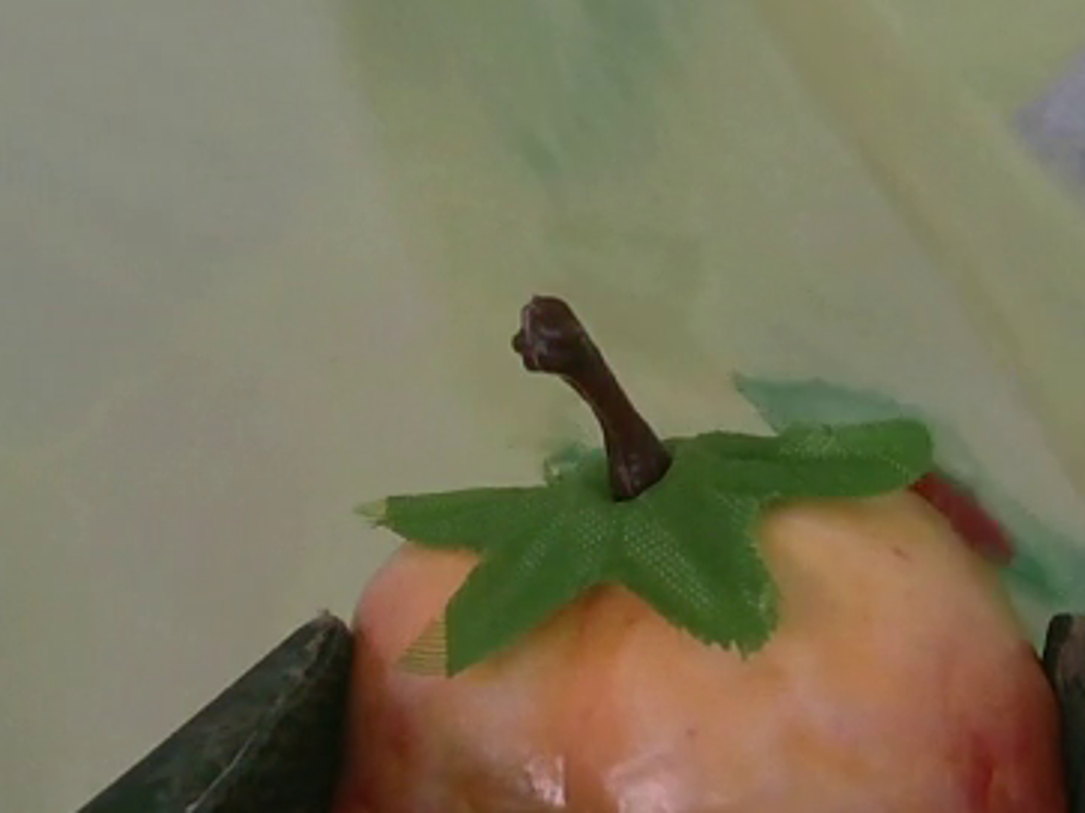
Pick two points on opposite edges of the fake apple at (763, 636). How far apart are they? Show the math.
Real size ≈ 5.0 cm
Edges: (357, 636), (1023, 636)
Size in the image = 1023 - 357 = 666 px
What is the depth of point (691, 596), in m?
0.079
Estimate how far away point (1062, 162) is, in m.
0.501
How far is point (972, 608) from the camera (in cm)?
8.6
